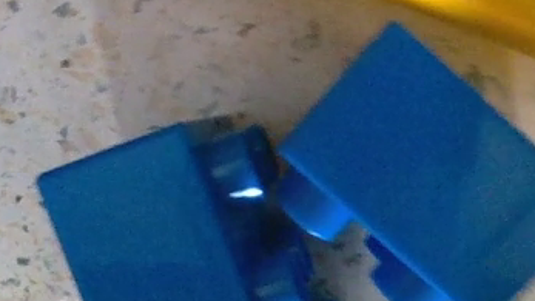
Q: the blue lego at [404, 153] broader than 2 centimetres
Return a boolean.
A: True
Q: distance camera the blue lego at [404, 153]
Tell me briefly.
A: The blue lego at [404, 153] appears at a camera distance of 0.07 metres.
